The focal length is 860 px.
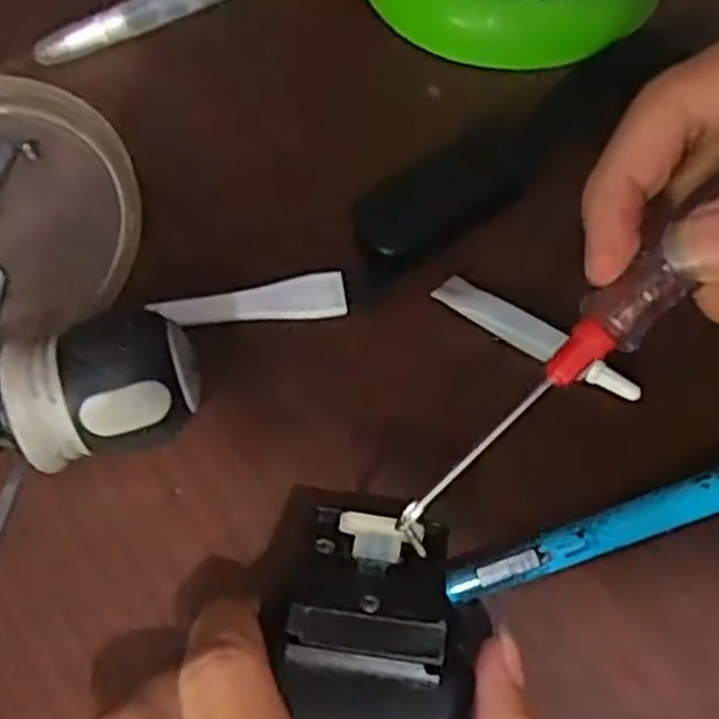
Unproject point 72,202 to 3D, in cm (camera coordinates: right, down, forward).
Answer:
(-10.0, -5.5, 29.7)

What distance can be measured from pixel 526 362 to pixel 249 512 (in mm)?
95

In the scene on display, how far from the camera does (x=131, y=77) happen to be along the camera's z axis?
1.077ft

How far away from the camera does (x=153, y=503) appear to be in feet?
0.816

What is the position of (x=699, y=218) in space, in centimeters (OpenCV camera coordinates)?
(7.1, -2.9, 18.2)

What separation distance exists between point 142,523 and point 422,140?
0.165 m

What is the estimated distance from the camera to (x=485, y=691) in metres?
0.195

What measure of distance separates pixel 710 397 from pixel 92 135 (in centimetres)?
22.5

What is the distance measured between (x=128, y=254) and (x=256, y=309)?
0.050 m

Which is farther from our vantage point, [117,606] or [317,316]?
[317,316]

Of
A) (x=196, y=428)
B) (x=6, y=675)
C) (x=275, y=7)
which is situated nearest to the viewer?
(x=6, y=675)

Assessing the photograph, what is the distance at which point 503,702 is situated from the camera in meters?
0.192

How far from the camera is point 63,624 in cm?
23.2

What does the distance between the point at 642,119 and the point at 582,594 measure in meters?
0.124

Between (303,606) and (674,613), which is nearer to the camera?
(303,606)

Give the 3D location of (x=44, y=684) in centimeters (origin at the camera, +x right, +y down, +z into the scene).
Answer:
(-8.3, 8.6, 22.4)

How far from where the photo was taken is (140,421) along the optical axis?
9.00 inches

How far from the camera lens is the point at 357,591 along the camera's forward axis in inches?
7.60

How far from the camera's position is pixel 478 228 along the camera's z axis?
285 mm

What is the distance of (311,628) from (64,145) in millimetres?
206

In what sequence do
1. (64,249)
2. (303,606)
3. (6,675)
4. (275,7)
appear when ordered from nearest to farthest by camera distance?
1. (303,606)
2. (6,675)
3. (64,249)
4. (275,7)

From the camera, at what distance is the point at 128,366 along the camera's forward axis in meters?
0.226
